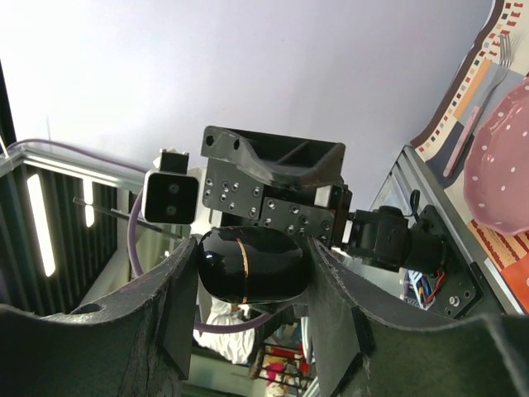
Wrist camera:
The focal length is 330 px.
### Still short of the pink plate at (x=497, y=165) after the jaws advance 0.54 meters straight ahead?
No.

### Q: lateral offset of the pink plate from the end effector's fingertips.
0.309 meters right.

